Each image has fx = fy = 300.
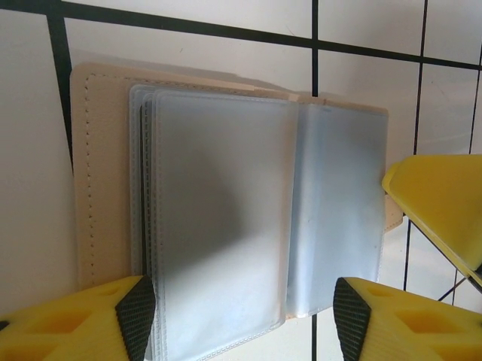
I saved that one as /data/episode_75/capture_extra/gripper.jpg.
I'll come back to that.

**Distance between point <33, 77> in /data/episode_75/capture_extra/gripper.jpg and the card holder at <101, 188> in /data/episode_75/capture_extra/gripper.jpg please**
1.3 inches

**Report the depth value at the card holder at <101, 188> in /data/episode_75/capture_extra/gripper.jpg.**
3.5 inches

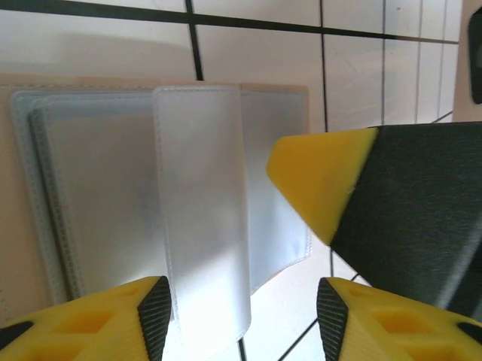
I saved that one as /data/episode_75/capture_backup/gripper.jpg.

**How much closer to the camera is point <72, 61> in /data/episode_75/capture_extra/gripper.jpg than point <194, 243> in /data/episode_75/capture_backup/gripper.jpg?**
1.2 inches

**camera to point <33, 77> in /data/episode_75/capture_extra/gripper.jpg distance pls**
3.0 inches

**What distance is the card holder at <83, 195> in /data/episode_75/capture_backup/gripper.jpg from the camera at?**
3.6 inches

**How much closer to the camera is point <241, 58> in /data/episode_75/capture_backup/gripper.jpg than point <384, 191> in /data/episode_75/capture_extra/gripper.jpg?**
1.0 inches

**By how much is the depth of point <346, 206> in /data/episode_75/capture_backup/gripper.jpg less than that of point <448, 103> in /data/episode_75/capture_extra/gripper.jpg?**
5.3 inches

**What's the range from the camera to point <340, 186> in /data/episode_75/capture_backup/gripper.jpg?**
3.3 inches

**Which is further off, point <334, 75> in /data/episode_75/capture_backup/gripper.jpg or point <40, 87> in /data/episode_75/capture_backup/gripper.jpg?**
point <334, 75> in /data/episode_75/capture_backup/gripper.jpg

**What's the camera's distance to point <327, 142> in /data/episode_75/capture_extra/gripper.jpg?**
5.2 inches

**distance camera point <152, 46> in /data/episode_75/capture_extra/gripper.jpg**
3.6 inches

